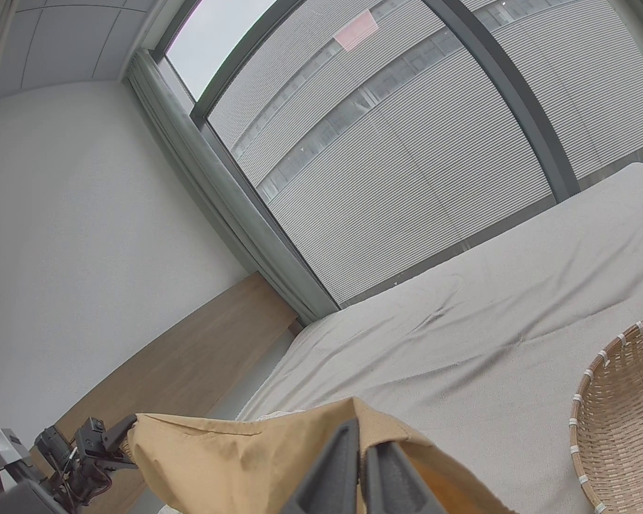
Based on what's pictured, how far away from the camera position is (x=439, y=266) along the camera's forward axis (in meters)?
0.98

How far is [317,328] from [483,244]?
0.95m

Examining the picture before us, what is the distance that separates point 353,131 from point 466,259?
2.676ft

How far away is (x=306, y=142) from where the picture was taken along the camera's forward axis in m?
1.29

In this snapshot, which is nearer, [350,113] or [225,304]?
[350,113]

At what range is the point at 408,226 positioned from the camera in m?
1.16

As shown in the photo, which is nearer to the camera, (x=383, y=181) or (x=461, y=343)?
(x=461, y=343)

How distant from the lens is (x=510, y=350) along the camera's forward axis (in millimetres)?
340

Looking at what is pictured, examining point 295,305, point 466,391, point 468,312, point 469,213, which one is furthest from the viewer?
point 295,305

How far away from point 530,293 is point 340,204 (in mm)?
1023

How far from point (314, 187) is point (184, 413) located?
49.56 inches

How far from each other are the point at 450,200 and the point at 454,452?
1051 mm

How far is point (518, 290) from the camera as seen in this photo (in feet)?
1.54

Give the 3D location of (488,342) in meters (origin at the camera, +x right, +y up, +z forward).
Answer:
(0.339, -0.168, 0.399)

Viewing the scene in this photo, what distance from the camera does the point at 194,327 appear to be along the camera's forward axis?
1.08 m

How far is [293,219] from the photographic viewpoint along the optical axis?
148.4cm

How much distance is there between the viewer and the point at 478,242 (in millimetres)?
1014

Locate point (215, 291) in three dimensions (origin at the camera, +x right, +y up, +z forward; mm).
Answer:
(-616, -183, 1355)

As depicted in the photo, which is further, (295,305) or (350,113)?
(295,305)

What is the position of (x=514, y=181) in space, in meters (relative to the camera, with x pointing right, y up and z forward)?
(0.844, 0.378, 0.869)

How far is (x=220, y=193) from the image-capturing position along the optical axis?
140.5 cm

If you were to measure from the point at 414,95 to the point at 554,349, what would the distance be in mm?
1142

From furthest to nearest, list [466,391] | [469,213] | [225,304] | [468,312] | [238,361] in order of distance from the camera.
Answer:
[225,304] → [238,361] → [469,213] → [468,312] → [466,391]
